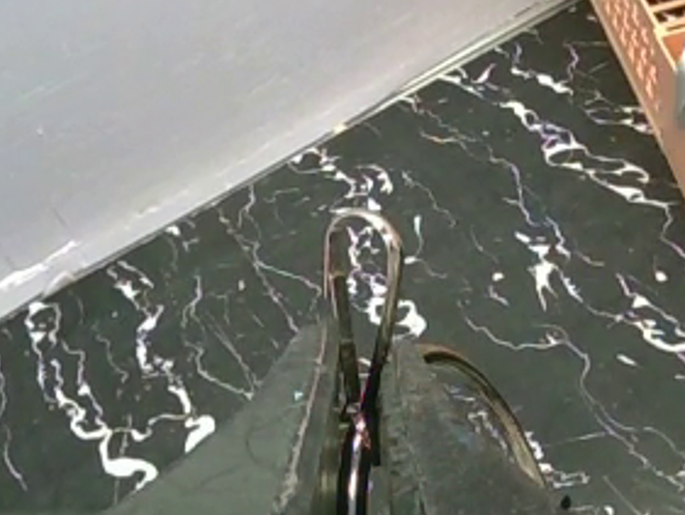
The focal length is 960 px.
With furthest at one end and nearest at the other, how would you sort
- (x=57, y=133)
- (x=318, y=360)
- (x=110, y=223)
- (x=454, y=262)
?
(x=110, y=223), (x=57, y=133), (x=454, y=262), (x=318, y=360)

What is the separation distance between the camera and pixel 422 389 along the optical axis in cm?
11.5

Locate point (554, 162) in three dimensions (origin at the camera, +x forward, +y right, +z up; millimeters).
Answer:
(601, 135, 60)

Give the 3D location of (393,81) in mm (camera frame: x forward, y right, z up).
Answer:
(707, 38, 130)

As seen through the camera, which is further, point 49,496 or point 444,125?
point 444,125

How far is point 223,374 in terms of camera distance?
557 mm

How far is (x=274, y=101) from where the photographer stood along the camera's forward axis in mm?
692

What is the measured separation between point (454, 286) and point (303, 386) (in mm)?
442

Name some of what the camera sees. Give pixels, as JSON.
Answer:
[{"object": "keyring", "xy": [362, 281]}]

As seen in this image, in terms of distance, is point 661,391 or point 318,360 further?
point 661,391

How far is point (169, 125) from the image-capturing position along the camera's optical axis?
66.5 cm

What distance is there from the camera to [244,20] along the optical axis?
650 mm

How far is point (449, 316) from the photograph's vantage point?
53.8cm

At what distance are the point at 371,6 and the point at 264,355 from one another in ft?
0.914

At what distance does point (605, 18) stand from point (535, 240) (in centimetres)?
20.3

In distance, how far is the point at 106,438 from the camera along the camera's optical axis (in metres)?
0.549

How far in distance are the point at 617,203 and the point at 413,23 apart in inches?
9.25

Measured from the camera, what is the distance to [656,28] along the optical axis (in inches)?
20.57
